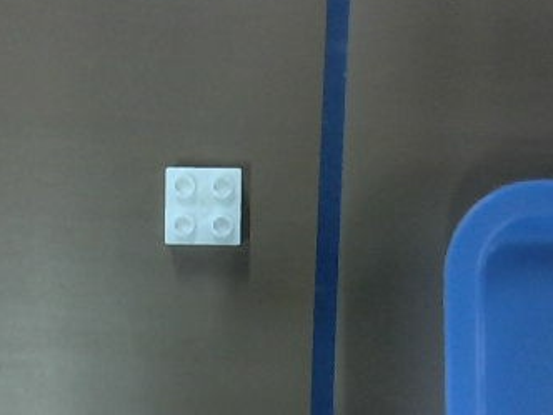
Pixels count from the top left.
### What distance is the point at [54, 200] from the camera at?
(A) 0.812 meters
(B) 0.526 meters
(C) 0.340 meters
(C) 0.340 meters

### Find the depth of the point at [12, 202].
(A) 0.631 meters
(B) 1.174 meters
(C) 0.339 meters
(C) 0.339 meters

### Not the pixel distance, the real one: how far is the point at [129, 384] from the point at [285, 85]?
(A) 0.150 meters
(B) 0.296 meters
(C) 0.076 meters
(A) 0.150 meters

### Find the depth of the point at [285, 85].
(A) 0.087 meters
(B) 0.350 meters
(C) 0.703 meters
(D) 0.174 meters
(B) 0.350 meters

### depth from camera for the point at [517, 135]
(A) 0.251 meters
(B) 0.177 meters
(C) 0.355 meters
(C) 0.355 meters

